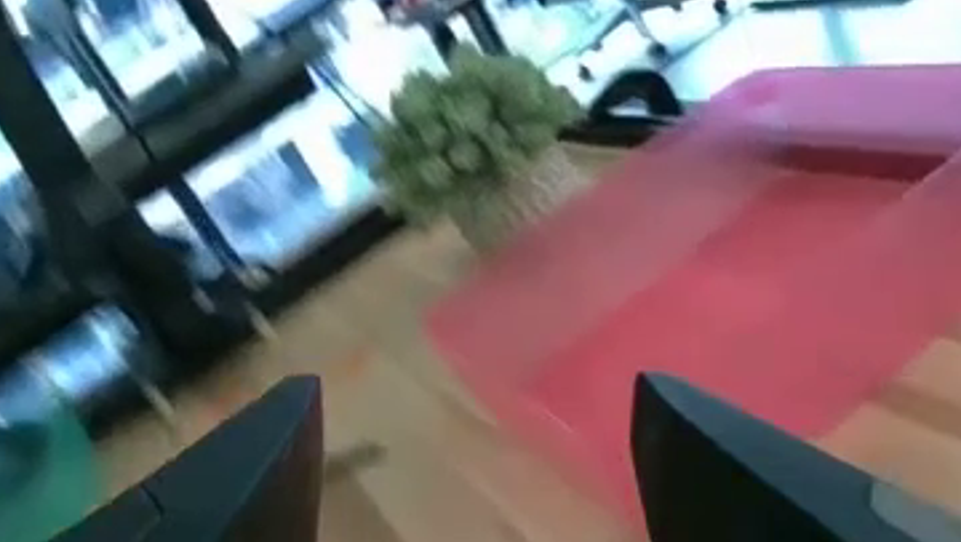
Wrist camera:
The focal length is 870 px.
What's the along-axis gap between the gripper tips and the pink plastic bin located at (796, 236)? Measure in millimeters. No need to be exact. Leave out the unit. 343
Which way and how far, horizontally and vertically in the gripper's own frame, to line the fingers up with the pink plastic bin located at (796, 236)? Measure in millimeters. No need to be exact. 198 to the right and 94 down
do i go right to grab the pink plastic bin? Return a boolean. true
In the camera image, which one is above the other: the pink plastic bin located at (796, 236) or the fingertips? the pink plastic bin located at (796, 236)
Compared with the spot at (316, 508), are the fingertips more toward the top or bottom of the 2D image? top
